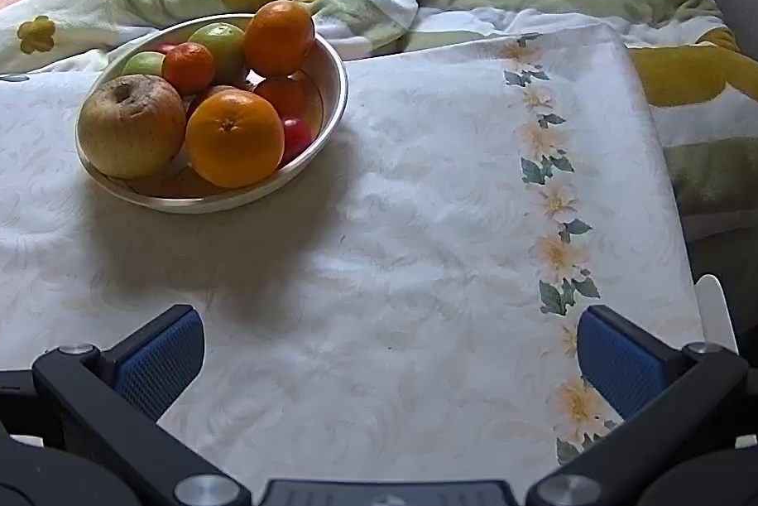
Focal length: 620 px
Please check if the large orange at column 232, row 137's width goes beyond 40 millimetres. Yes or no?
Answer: Yes
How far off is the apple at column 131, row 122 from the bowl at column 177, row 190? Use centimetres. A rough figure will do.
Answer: 6 centimetres
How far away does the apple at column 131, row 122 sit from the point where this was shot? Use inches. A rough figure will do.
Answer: 14 inches
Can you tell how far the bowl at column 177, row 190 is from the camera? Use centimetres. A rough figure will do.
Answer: 38 centimetres
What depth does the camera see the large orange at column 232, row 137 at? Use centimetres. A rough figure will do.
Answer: 33 centimetres
